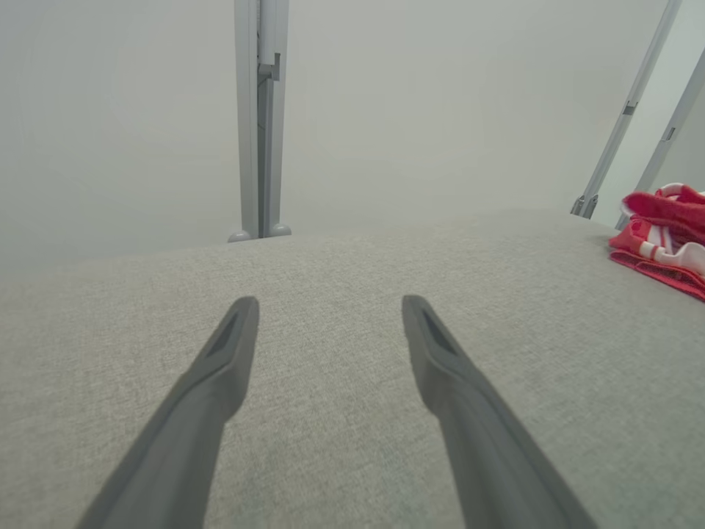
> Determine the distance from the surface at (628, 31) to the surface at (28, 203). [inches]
47.7 inches
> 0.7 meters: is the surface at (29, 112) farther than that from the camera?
nope
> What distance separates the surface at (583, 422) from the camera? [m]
0.163 meters
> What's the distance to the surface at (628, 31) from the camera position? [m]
0.842 meters
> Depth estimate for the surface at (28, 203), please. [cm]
43.2 centimeters
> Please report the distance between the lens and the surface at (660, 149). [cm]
92.0 centimeters
